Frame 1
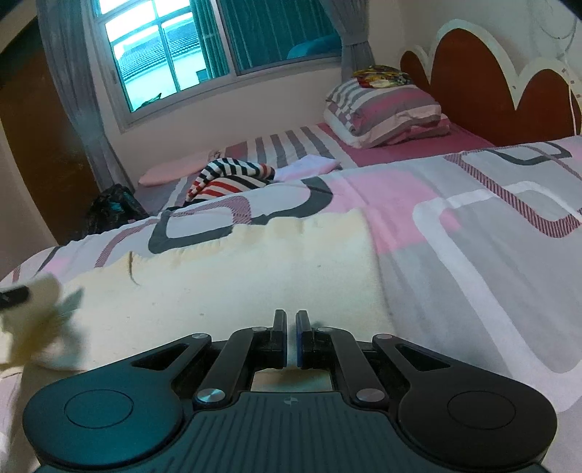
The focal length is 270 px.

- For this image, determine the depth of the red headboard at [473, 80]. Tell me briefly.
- Somewhere near 88.2 centimeters.
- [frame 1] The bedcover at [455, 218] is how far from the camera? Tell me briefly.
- Approximately 24.5 centimeters.
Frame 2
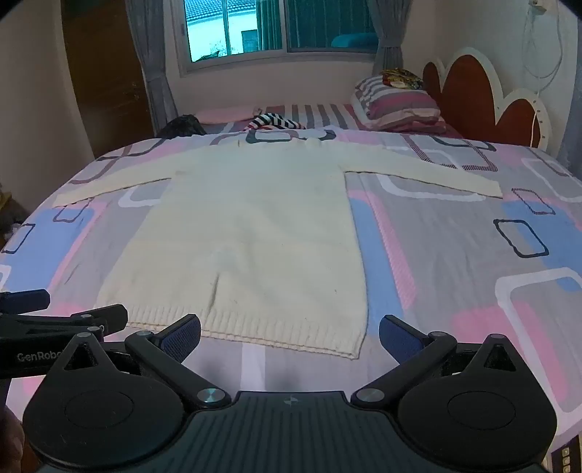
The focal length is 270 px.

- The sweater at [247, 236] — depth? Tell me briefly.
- 40.2 centimeters or so.
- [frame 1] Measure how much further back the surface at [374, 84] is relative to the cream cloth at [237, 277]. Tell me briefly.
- The gap is 89.9 centimeters.
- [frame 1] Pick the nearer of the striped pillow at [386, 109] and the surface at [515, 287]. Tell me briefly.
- The surface at [515, 287] is closest.
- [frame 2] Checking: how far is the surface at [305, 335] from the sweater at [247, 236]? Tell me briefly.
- I get 18.4 centimeters.
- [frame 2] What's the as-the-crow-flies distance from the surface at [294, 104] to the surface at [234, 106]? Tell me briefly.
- 50.5 centimeters or so.
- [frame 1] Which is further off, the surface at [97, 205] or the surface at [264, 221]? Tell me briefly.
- The more distant is the surface at [97, 205].
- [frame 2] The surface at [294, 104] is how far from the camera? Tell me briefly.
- About 200.6 centimeters from the camera.
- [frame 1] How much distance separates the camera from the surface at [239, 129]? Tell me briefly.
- I'd estimate 167.7 centimeters.
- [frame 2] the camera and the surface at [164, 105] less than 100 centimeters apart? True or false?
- False.
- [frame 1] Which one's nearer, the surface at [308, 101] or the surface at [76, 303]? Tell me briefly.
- The surface at [76, 303] is closer to the camera.
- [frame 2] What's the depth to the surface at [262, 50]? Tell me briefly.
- That's 176.6 centimeters.
